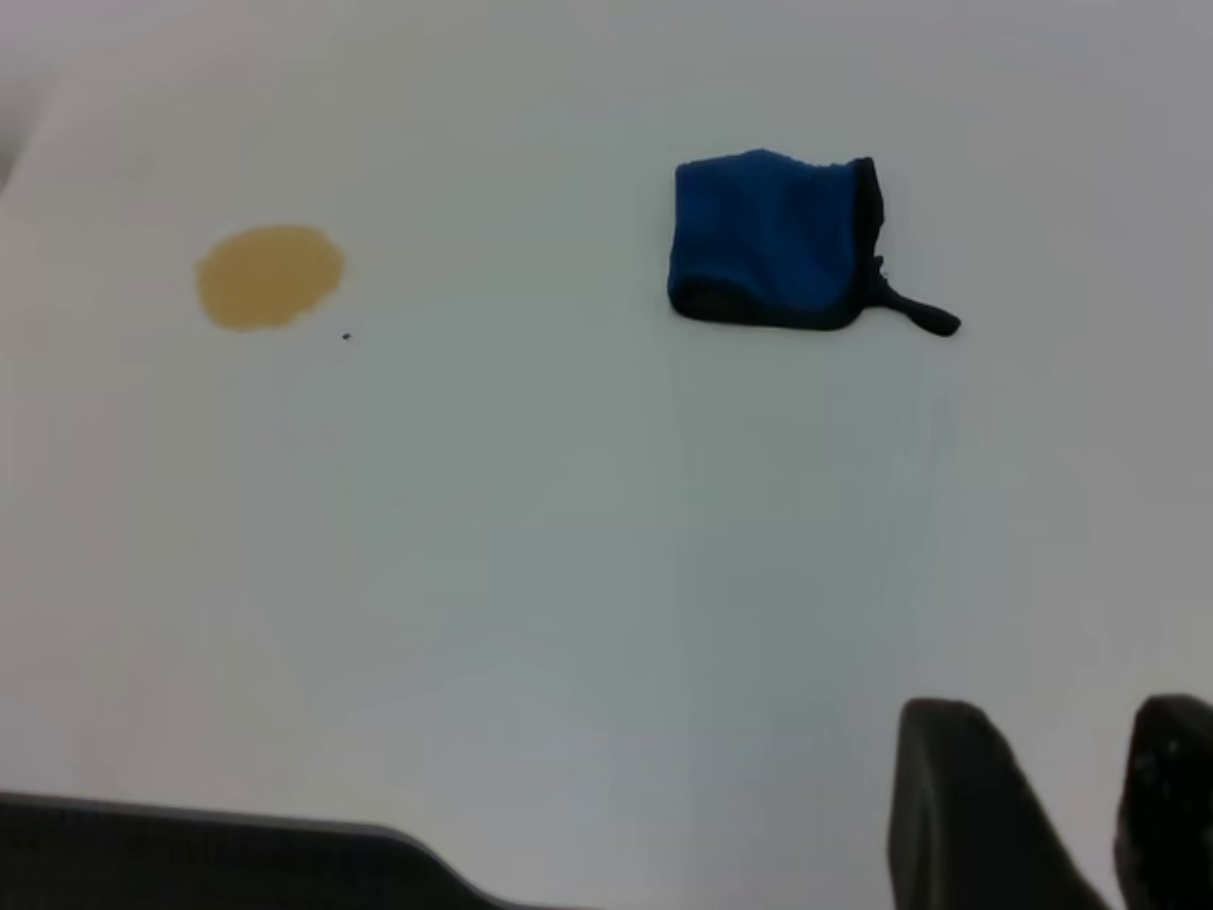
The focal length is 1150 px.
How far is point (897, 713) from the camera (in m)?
0.494
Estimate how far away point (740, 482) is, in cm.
55.3
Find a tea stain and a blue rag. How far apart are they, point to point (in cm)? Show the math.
Tea stain: pixel (271, 277), depth ~ 61.9 cm
Blue rag: pixel (774, 237), depth ~ 61.3 cm
Offset across the image ~ 26.9 cm
Depth offset = 61.9 - 61.3 = 0.6 cm
Distance = sqrt(offset across the image**2 + depth offset**2) = sqrt(26.9**2 + 0.6**2) = 26.9 cm
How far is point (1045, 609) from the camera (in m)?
0.518
